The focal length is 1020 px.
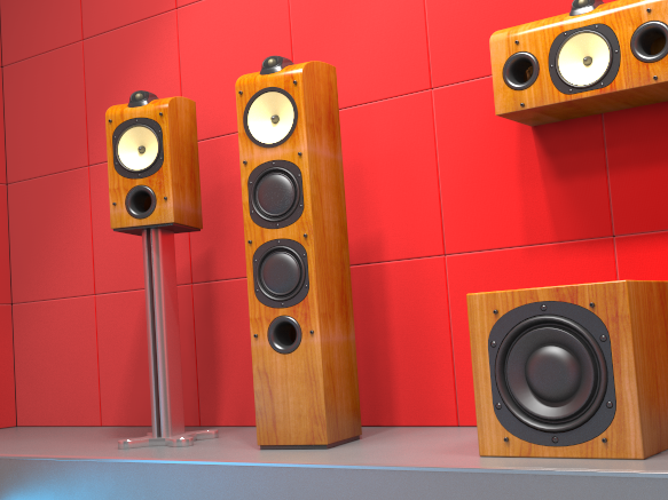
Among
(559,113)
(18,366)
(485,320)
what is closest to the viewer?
(485,320)

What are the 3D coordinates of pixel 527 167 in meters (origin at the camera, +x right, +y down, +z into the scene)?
(0.54, -0.23, 2.87)

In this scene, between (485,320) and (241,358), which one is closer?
(485,320)

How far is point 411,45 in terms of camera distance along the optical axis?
3.09m

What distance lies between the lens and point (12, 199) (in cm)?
414

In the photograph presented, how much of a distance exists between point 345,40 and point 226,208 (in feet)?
2.33

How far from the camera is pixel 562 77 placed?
2577mm

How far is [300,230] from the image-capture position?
2641 millimetres

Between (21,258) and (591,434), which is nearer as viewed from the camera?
(591,434)

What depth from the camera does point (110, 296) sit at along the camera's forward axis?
379 cm

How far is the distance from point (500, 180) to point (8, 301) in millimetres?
2202

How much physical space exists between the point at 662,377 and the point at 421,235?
1003 mm

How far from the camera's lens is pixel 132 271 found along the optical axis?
147 inches

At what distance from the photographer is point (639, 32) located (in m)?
2.47

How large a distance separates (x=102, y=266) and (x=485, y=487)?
7.12ft

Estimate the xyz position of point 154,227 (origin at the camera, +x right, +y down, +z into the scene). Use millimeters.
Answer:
(-526, -67, 2949)

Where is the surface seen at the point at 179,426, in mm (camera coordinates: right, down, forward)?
(-462, 526, 3012)

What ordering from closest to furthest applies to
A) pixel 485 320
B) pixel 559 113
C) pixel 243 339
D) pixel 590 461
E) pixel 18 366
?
pixel 590 461 → pixel 485 320 → pixel 559 113 → pixel 243 339 → pixel 18 366

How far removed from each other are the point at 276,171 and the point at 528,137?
2.39ft

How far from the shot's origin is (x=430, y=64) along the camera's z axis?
3.06m

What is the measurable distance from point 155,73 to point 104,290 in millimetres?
835

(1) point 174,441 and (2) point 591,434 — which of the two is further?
(1) point 174,441

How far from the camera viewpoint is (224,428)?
3397mm
